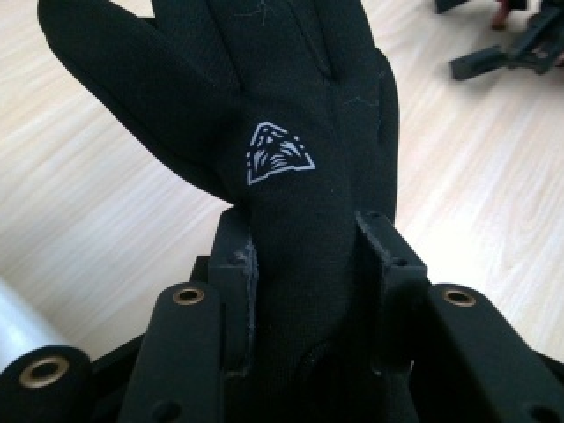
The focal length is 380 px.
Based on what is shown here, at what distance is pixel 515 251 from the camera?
30.4 cm

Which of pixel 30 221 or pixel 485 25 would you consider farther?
pixel 485 25

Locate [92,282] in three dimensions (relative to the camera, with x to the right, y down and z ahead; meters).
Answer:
(-0.116, 0.043, 0.228)

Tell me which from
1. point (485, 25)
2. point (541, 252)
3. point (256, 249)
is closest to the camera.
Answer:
point (256, 249)

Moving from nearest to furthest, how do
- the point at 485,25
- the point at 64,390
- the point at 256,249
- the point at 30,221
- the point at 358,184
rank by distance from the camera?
the point at 64,390
the point at 256,249
the point at 358,184
the point at 30,221
the point at 485,25

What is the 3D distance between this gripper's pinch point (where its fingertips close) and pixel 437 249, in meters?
0.209

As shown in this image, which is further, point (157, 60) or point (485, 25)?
point (485, 25)

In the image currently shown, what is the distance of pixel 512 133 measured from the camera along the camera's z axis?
0.351 meters

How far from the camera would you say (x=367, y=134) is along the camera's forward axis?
119mm

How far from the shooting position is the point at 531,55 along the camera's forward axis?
34.1 centimetres

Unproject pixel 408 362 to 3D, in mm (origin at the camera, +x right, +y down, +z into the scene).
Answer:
(27, 32, 82)

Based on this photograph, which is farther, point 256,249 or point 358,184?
point 358,184

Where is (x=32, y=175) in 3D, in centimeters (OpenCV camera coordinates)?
(-16.4, -2.4, 24.4)

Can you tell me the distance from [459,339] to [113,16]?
0.102 meters

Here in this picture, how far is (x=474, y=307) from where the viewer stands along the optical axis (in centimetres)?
7.1

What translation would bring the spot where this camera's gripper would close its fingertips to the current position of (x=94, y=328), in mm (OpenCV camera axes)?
(-115, 61, 105)

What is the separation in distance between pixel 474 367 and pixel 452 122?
1.068 ft

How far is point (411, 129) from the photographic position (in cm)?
32.8

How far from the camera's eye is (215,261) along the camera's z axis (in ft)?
0.250

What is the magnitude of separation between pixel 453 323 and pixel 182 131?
0.077 m

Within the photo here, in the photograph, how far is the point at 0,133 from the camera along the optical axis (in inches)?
9.81

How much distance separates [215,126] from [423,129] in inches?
10.72

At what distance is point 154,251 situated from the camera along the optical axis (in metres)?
0.243

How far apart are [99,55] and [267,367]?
84 millimetres

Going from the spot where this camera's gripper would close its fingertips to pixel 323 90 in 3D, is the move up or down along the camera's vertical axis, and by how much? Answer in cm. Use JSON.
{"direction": "up", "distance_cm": 4.3}

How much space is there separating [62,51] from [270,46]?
55 mm

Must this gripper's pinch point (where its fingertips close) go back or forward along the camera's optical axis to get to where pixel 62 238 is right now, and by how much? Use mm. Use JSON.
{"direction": "forward", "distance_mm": 119}
